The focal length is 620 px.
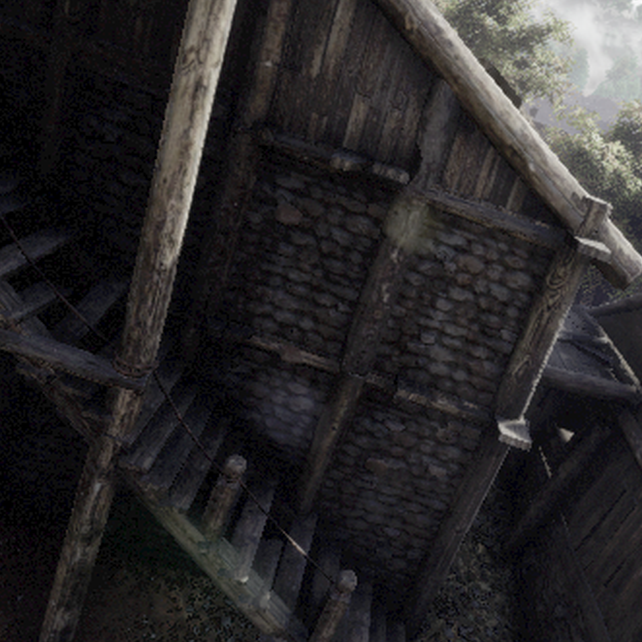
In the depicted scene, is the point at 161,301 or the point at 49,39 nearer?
the point at 161,301

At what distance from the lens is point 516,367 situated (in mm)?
8955

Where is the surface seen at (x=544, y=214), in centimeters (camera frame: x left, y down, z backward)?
(-309, -149, -833)

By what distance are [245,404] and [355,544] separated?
3219 mm

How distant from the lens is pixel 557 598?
37.3 feet

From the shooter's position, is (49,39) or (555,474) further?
(555,474)

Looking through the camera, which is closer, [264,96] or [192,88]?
[192,88]

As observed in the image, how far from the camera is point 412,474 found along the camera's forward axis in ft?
32.7

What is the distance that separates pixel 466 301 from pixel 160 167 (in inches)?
182

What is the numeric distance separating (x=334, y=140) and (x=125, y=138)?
2.85m

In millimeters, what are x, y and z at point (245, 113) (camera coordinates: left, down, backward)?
(964, -2740, -8148)

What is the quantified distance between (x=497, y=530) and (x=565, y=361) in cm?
419

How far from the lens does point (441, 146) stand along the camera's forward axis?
804 centimetres

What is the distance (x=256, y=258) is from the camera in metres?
9.00

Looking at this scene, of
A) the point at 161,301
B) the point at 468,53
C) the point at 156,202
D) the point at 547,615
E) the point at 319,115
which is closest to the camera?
the point at 156,202

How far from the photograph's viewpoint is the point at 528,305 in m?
8.78

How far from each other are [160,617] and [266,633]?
2729mm

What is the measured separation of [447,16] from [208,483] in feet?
62.3

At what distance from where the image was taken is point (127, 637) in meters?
10.0

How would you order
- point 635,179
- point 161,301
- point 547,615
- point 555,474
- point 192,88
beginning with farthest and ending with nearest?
point 635,179 > point 555,474 > point 547,615 > point 161,301 > point 192,88

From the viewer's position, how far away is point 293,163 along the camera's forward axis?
8.45 meters

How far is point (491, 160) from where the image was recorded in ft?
26.7

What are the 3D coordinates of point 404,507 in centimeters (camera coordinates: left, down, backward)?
(-142, 306, -1030)
